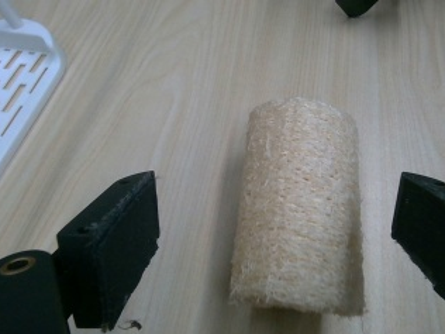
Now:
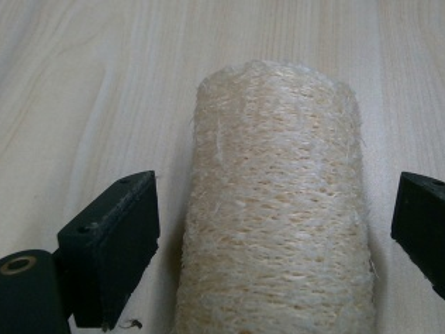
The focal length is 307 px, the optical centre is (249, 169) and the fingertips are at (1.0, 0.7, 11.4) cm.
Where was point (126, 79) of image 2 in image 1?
[188, 105]
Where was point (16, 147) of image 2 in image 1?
[108, 149]
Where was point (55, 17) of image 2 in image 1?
[138, 58]
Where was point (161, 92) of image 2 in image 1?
[214, 116]
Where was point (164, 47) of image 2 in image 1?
[217, 84]
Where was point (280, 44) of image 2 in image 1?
[304, 86]
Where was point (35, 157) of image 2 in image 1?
[122, 156]
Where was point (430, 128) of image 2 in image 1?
[414, 153]
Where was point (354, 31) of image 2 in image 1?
[359, 80]
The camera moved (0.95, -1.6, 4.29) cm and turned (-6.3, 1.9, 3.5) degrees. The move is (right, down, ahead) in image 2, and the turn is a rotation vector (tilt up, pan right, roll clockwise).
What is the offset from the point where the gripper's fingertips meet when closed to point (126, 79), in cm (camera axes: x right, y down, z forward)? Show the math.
Match in image 1: (188, 105)
Lens distortion: small
Without the rotation = (188, 105) rotated by (6.3, -1.9, -3.5) degrees = (170, 73)
Shift in x = 170 - 126 = 44 px
Pixels from centre = 170 - 249 = -79 px
Depth = (focal length × move right - pixels from centre × move ahead) / shift = (307 × 0.95 - (-79) × 4.29) / 44 = (291.65 - (-338.91)) / 44 = 630.56 / 44 = 14.3 cm
Right of the camera = (x - centre x) × depth / focal length = (126 - 249) × 14.3 / 307 = -5.7 cm
Down from the camera = (y - centre y) × depth / focal length = (79 - 169) × 14.3 / 307 = -4.2 cm
Offset = (right, down, depth) - fingertips = (-5.7, -4.2, 14.3) - (1.0, 0.7, 11.4) = (-6.7, -4.9, 2.9) cm
If I closed now, would that point be between the fingertips? no
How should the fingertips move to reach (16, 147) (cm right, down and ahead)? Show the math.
Match in image 1: (108, 149)
Lens distortion: small
Without the rotation = (108, 149) rotated by (6.3, -1.9, -3.5) degrees = (92, 123)
Shift in x = 92 - 16 = 76 px
Pixels from centre = 92 - 249 = -157 px
Depth = (focal length × move right - pixels from centre × move ahead) / shift = (307 × 0.95 - (-157) × 4.29) / 76 = (291.65 - (-673.53)) / 76 = 965.18 / 76 = 12.7 cm
Right of the camera ≈ -9.8 cm
Down from the camera ≈ -0.9 cm
Offset = (right, down, depth) - fingertips = (-9.8, -0.9, 12.7) - (1.0, 0.7, 11.4) = (-10.8, -1.6, 1.3) cm
If I closed now, would that point be between the fingertips? no
